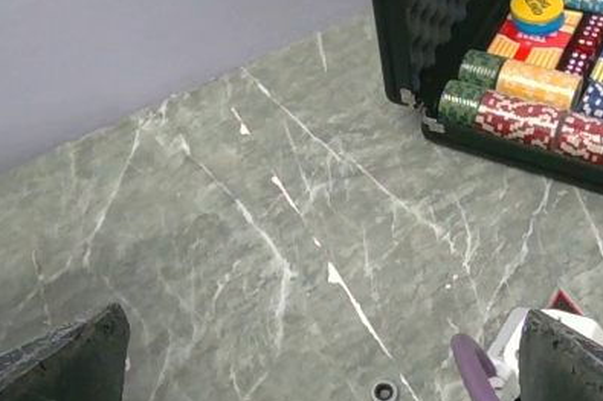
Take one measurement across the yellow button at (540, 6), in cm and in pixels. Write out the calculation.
Physical size ~ 5.1 cm
Edge pixels: (510, 6), (564, 6)
Size in the image = 564 - 510 = 54 px
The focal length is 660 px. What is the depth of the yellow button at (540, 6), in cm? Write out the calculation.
Depth = focal length * physical size / size in the image = 660 * 5.1 / 54 = 62.3 cm
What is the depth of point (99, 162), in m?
0.643
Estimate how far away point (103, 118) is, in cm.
67.2
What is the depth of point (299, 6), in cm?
68.6
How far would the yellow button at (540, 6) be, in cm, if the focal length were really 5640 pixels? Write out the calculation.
Depth = focal length * physical size / size in the image = 5640 * 5.1 / 54 = 532.7 cm
